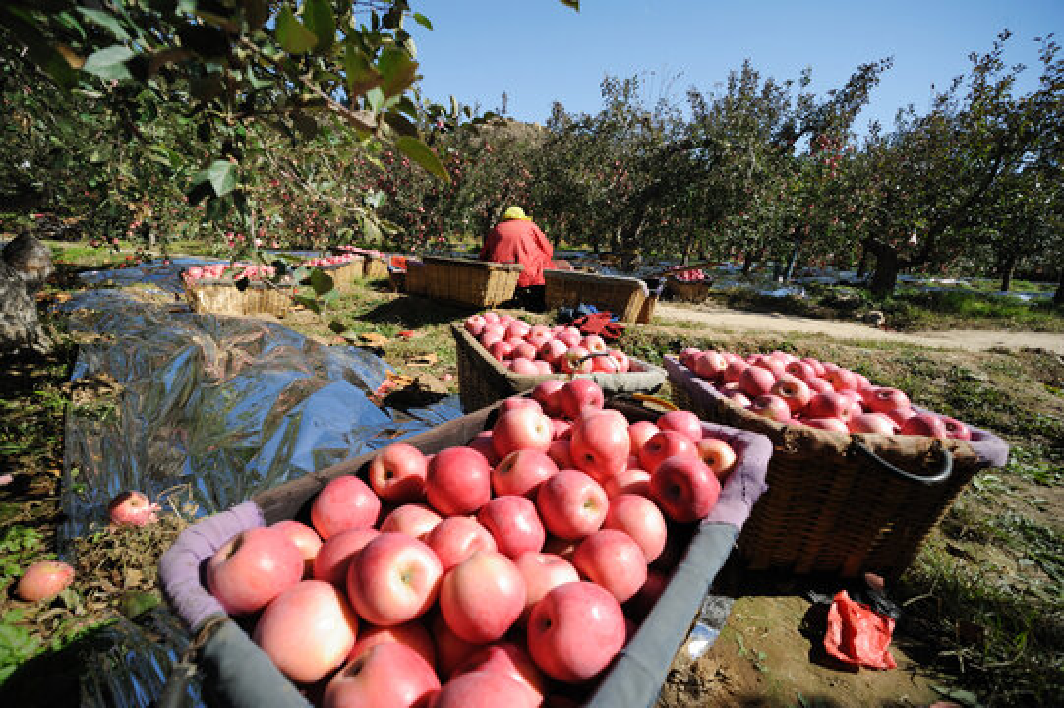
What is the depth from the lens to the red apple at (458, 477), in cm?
55.8
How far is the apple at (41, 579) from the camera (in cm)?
78.5
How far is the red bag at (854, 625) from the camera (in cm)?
79.5
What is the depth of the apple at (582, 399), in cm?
81.3
